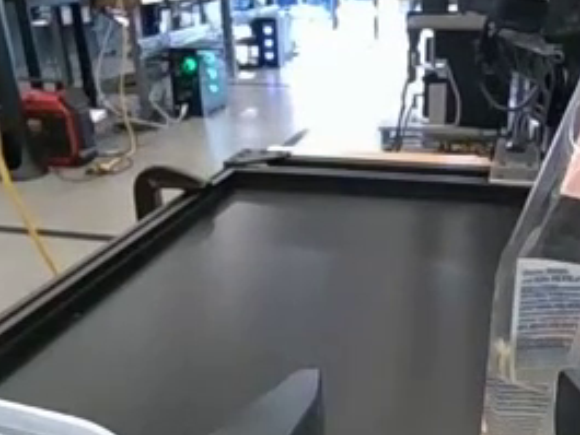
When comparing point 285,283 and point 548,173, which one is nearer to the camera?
point 548,173

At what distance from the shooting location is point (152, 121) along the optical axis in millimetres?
5443

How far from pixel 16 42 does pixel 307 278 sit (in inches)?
181.29

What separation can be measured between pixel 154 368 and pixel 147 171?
0.346m

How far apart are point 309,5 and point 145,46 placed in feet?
4.556

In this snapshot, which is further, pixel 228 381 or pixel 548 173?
pixel 228 381

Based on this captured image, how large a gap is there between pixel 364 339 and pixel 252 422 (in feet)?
1.295

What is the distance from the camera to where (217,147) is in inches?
182.79

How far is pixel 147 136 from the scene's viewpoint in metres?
5.058

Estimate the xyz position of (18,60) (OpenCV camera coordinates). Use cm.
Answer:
(-167.3, -96.7, 479.3)

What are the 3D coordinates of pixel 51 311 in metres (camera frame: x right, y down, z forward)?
(-0.167, 0.068, 0.521)

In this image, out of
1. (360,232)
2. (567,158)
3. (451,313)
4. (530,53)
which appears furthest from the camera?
(530,53)

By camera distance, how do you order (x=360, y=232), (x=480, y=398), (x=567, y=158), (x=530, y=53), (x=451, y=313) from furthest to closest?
(x=530, y=53) > (x=360, y=232) > (x=451, y=313) > (x=480, y=398) > (x=567, y=158)

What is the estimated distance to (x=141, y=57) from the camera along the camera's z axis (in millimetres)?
5401

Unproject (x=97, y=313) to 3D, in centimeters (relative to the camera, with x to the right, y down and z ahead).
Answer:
(-13.7, 7.1, 52.9)

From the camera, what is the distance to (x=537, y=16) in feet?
1.893

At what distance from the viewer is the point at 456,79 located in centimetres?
120.6

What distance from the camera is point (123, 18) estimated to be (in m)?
5.309

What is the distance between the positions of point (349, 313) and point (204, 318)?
0.337 feet

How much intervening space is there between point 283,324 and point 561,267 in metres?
0.284

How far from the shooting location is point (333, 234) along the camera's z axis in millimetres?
654

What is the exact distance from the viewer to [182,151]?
4621mm

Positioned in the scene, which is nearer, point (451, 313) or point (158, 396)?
point (158, 396)
